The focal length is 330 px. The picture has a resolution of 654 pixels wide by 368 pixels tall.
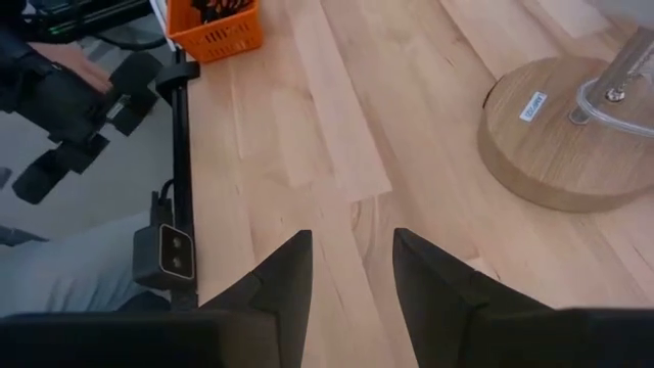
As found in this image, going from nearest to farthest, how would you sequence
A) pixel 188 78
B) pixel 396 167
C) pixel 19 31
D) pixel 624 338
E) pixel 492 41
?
pixel 624 338, pixel 396 167, pixel 492 41, pixel 188 78, pixel 19 31

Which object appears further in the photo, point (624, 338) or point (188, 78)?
point (188, 78)

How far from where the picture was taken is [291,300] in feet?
0.214

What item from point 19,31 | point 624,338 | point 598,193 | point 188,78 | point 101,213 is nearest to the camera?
point 624,338

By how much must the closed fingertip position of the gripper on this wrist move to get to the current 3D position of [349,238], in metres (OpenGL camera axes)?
(0.012, -0.028, -0.182)

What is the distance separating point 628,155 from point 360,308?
23.2 centimetres

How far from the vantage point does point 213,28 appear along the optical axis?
1.261 ft

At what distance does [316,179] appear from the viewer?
0.325 m

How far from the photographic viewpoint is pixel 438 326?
0.243 feet

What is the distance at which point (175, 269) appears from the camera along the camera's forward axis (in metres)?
0.271

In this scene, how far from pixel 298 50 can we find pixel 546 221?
32.5cm

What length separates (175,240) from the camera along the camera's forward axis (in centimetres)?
28.5

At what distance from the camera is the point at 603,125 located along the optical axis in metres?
0.257

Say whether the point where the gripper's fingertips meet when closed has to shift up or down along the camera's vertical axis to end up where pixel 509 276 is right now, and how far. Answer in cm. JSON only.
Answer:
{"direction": "down", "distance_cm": 5.1}

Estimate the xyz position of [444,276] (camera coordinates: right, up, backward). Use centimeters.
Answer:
(2.6, -2.0, -7.3)

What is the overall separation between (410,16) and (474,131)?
7.15 inches

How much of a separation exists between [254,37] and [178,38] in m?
0.090

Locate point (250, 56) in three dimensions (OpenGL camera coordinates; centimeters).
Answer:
(-9.5, 16.7, -42.6)

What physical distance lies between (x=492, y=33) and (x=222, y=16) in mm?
316

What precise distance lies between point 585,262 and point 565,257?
0.013 meters

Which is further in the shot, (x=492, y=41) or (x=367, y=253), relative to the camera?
(x=492, y=41)

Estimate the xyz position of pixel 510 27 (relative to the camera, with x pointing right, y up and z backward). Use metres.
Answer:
(0.207, 0.177, -0.365)

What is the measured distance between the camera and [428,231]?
0.281 meters

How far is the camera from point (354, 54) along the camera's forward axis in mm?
391

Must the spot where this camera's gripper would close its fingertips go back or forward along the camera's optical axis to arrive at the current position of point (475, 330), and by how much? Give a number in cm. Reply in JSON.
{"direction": "back", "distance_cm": 4.9}

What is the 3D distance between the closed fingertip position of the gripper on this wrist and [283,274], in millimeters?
42

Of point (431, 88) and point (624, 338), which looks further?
point (431, 88)
